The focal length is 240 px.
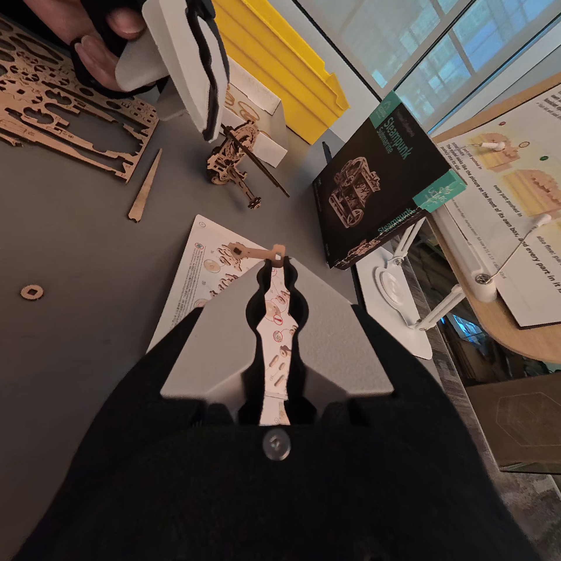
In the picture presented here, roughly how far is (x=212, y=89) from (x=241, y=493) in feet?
0.642

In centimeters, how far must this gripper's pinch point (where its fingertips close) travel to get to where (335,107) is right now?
46.2

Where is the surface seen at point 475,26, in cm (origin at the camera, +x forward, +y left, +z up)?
(215.1, -178.0, 231.9)

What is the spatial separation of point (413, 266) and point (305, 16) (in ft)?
9.023

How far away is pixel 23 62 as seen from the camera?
0.645 feet

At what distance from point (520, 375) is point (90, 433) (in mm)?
3441

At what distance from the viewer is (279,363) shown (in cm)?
19.5

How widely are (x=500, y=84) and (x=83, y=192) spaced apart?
3.798 metres

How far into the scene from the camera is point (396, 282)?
42.5 centimetres

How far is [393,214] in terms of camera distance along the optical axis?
0.871 feet

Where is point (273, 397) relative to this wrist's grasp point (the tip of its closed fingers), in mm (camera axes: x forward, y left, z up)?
(36, 4, -107)

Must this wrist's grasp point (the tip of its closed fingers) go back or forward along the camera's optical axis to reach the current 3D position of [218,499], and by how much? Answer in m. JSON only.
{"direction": "back", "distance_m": 0.110}

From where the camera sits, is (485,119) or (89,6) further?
(485,119)

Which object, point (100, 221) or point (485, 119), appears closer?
point (100, 221)

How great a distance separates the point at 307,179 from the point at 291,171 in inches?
1.57

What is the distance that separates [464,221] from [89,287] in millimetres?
363

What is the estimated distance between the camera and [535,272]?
21.6 cm

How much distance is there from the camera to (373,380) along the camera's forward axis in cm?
6.7

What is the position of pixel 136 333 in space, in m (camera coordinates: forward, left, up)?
(0.155, 0.095, -0.035)

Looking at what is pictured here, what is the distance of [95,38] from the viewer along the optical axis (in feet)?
0.546

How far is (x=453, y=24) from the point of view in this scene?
213.4 cm

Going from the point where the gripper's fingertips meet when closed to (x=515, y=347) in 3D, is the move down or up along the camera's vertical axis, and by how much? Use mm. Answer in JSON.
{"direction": "down", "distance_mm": 71}

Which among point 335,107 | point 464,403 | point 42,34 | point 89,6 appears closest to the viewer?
point 89,6

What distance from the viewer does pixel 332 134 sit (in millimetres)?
694

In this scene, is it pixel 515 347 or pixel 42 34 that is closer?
pixel 515 347

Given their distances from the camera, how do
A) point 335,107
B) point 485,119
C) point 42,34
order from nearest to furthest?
point 42,34, point 485,119, point 335,107

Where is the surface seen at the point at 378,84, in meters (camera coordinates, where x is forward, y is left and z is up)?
(2.475, -1.028, 2.064)
